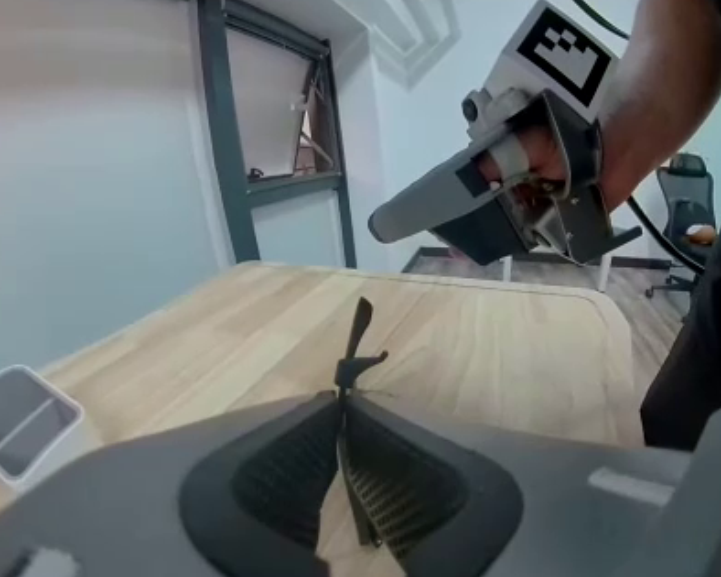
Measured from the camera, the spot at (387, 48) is 1629 millimeters away.
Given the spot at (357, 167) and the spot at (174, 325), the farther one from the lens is the spot at (357, 167).
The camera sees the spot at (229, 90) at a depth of 826 millimeters.
